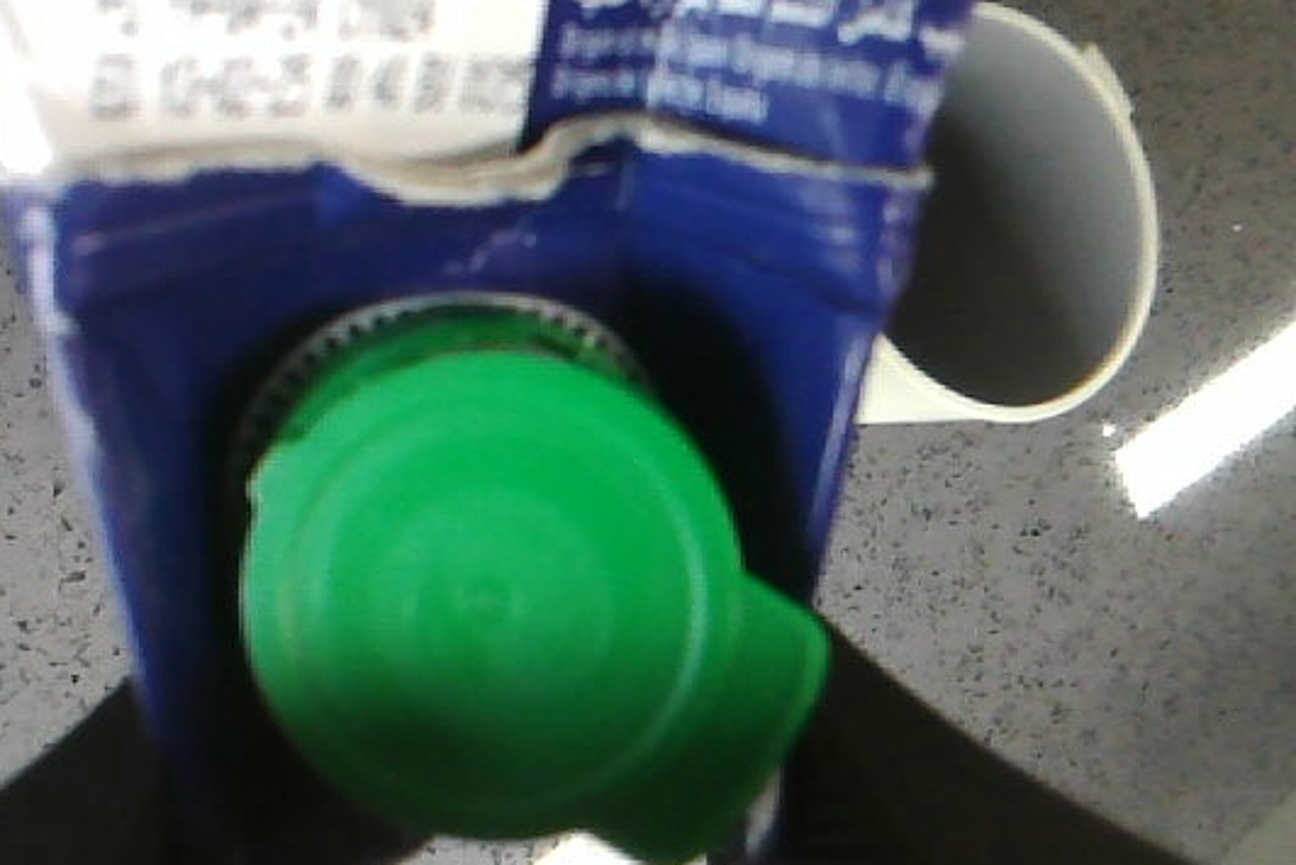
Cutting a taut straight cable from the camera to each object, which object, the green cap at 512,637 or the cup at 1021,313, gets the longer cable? the cup
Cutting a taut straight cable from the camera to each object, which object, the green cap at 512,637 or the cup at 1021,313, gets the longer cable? the cup
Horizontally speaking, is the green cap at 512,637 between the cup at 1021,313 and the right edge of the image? no
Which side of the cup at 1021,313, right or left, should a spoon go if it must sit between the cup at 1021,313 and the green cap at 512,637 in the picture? left
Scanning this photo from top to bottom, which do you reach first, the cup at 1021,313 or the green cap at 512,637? the cup
